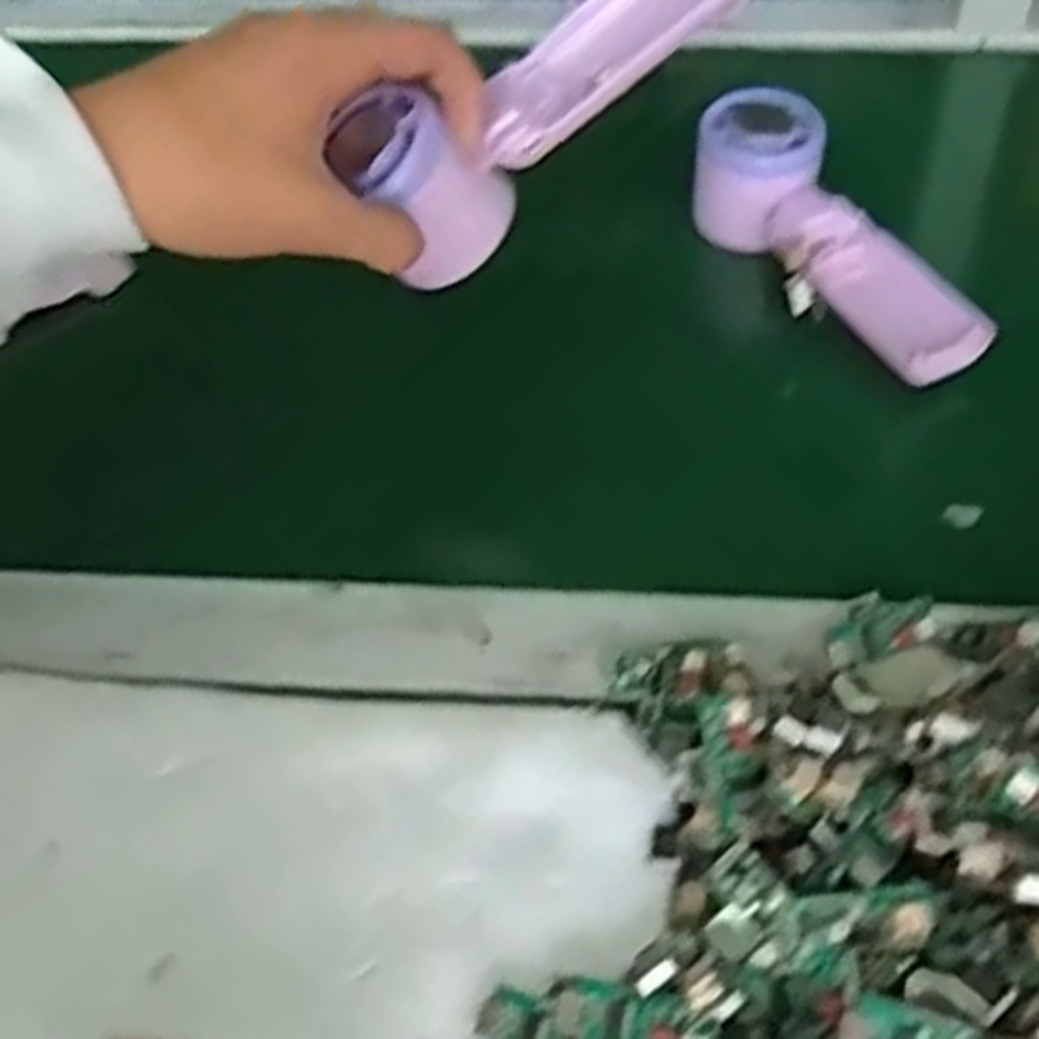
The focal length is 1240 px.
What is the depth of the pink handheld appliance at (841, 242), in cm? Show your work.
Endpoints: (708, 107), (937, 385)
Real size ≈ 16.0 cm
Size in the image = √((937 - 708)² + (385 - 107)²) = 360 px
Depth = focal length × real size / size in the image = 1240 × 16.0 / 360 = 55.1 cm
